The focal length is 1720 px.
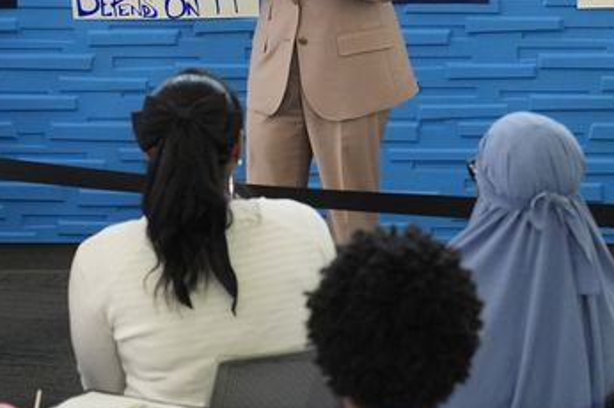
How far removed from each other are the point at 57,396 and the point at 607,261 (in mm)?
2491

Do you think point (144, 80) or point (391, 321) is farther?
point (144, 80)

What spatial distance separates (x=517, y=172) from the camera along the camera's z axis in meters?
2.77

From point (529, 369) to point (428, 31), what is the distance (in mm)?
3609

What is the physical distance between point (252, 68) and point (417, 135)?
160 cm

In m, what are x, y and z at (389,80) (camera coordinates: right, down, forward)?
(0.22, -0.33, 4.65)

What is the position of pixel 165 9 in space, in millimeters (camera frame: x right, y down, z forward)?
(-507, -700, 6223)

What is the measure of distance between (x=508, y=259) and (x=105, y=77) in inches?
149

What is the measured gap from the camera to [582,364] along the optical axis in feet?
8.80

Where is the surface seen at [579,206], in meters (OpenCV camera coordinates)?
(0.44, 0.00, 2.79)

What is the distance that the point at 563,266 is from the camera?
8.98 feet

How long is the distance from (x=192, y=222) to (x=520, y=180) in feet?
1.77

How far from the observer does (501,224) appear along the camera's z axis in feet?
9.14

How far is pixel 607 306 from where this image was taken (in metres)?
2.74

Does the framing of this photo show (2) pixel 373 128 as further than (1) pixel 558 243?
Yes

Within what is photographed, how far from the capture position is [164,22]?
6248 millimetres

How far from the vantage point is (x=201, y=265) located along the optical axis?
9.29 feet

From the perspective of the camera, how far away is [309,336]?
1995mm

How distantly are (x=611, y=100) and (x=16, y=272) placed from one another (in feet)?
7.53

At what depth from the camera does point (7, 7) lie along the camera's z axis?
6.30m

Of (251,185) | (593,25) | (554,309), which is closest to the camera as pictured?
(554,309)

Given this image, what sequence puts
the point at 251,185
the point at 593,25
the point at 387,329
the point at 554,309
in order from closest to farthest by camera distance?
the point at 387,329
the point at 554,309
the point at 251,185
the point at 593,25

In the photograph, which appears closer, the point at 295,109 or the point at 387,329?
the point at 387,329
